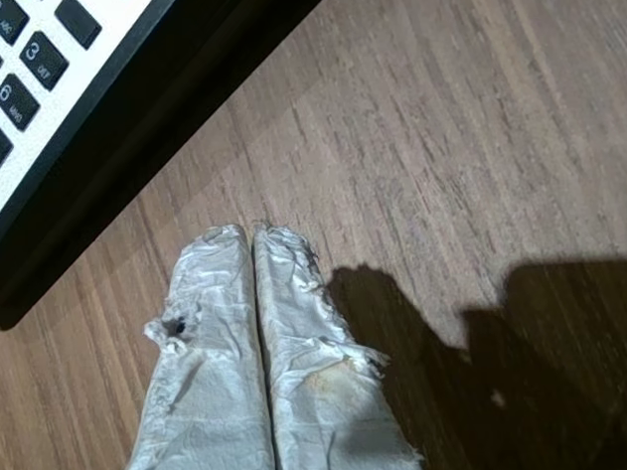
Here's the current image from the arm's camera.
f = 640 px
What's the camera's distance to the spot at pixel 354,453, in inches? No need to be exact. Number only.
3

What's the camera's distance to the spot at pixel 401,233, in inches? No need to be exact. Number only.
8

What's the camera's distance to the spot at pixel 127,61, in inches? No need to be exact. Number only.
6

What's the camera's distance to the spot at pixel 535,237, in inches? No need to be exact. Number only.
7

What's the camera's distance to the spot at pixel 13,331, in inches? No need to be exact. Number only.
9

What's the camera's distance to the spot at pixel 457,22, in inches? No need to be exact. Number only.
8

